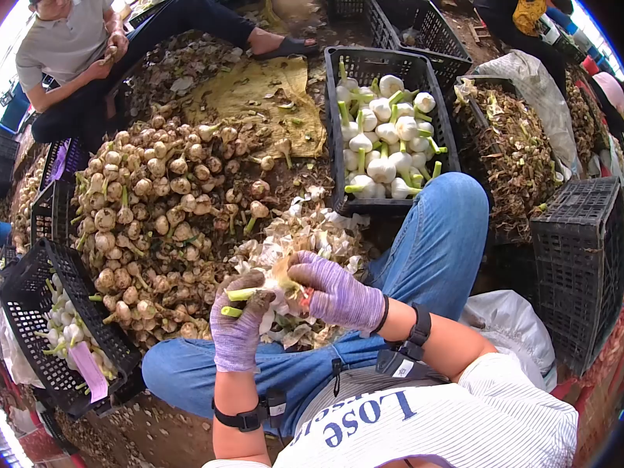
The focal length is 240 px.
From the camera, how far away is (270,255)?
1.788ft

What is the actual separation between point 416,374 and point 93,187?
781 mm

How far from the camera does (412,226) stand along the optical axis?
1.277 feet

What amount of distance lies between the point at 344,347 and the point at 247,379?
7.28 inches

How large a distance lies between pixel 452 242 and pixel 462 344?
0.528 ft

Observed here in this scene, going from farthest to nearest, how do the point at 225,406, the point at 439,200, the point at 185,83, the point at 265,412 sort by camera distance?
the point at 185,83, the point at 439,200, the point at 265,412, the point at 225,406

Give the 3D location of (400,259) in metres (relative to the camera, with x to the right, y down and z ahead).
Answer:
(0.160, 0.045, 0.412)

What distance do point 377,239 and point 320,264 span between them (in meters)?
0.475

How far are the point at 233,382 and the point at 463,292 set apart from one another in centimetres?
38.2

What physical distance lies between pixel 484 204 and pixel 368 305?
0.277 m

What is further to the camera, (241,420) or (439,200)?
(439,200)

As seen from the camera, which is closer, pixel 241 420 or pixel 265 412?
pixel 241 420

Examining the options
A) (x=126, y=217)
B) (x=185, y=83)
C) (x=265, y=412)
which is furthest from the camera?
(x=185, y=83)

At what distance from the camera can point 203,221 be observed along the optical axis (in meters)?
0.677

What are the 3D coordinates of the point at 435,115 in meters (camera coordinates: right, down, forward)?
(0.341, -0.324, 0.537)

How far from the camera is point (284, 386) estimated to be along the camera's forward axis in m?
0.354

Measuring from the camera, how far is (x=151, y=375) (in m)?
0.325

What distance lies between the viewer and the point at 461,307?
35.4 cm

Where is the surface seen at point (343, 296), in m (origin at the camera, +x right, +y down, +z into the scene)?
(0.034, 0.067, 0.250)

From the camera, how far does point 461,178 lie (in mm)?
336

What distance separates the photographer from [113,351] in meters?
0.406

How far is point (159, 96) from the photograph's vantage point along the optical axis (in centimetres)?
75.6
